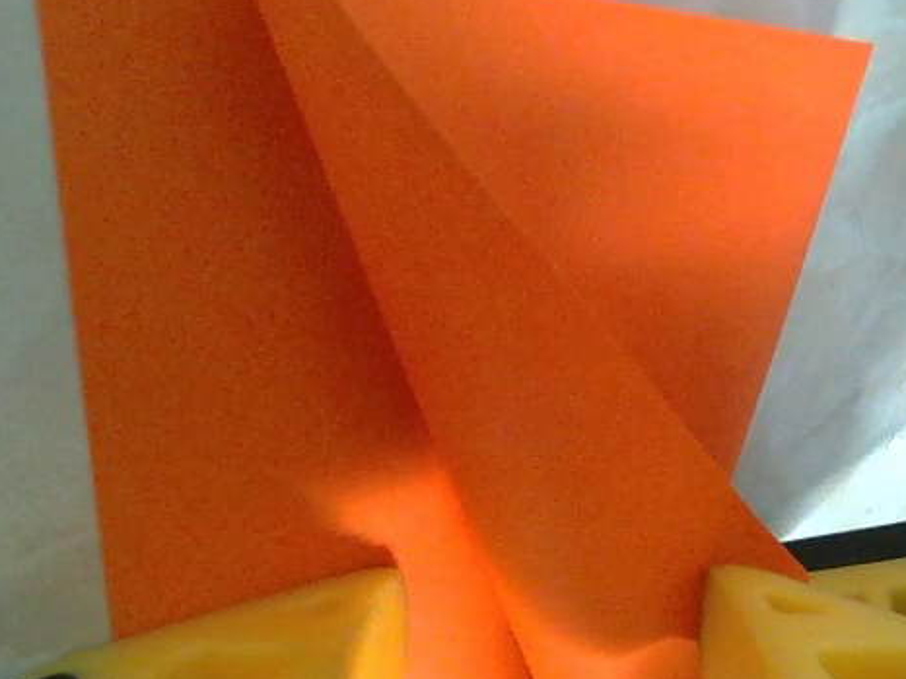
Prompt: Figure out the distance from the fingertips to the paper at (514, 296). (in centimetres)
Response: 4.6

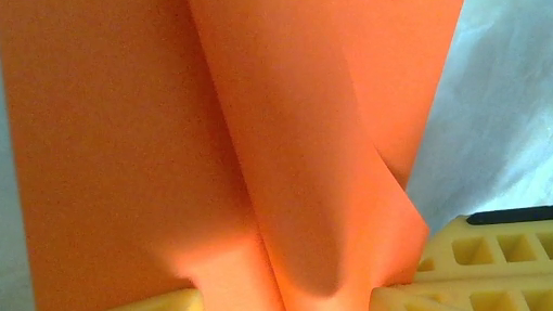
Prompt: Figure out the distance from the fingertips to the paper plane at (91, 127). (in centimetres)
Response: 5.6

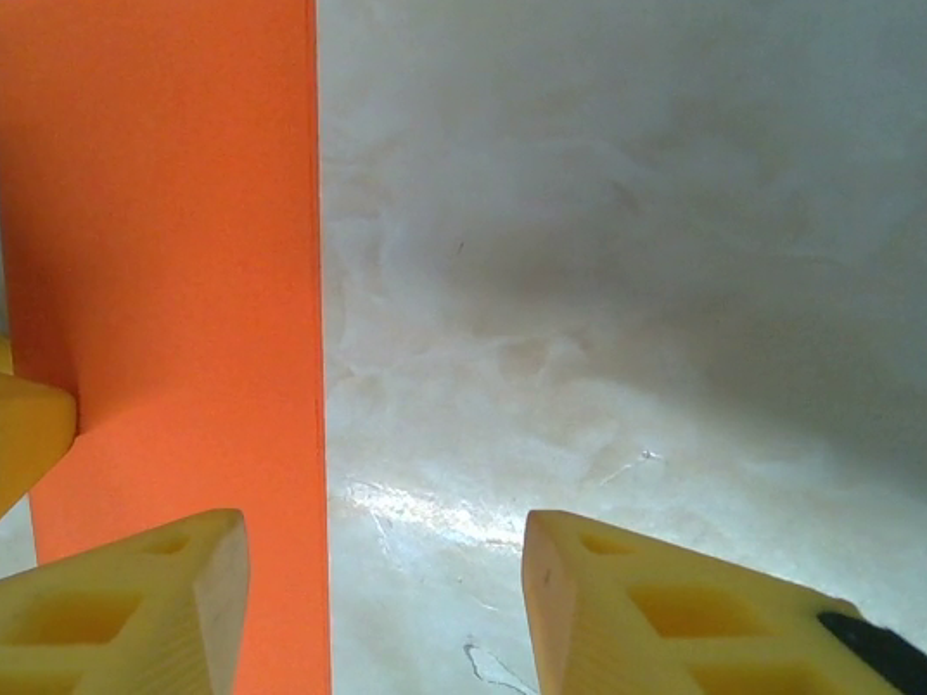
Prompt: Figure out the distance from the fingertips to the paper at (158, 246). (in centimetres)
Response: 10.1

